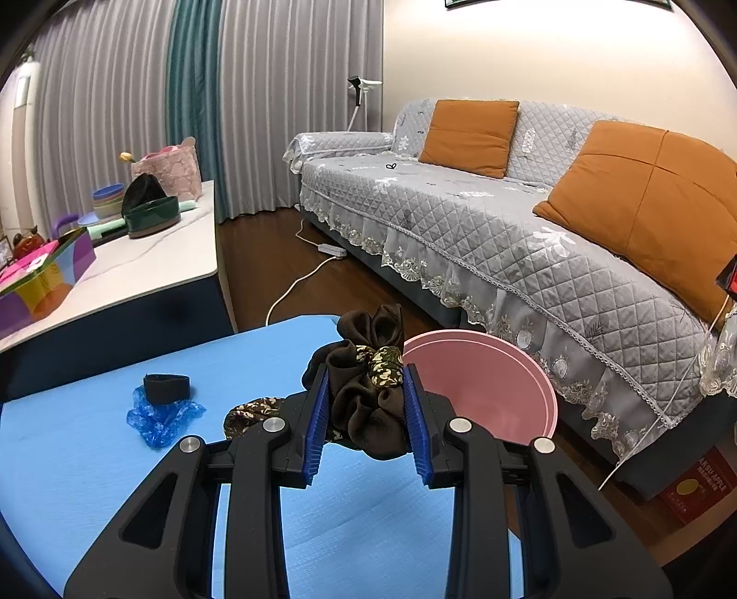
| grey quilted sofa (x, y) | [507, 240] |
| larger camera distance pixel [383, 515] or the dark brown bunched cloth | Pixel [383, 515]. |
